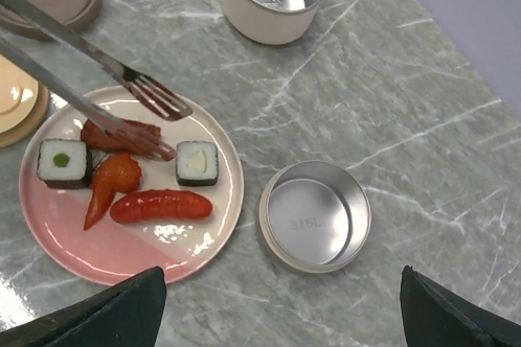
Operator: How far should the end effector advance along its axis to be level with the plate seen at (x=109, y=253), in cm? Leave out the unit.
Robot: 14.9
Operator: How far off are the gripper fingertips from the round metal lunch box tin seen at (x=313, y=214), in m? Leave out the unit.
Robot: 0.311
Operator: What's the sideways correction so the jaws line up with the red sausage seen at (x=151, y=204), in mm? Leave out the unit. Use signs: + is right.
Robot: -131
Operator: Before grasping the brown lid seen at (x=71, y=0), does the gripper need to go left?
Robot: Yes.
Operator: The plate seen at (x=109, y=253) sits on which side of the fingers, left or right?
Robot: left
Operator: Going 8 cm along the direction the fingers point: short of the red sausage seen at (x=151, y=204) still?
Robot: Yes.
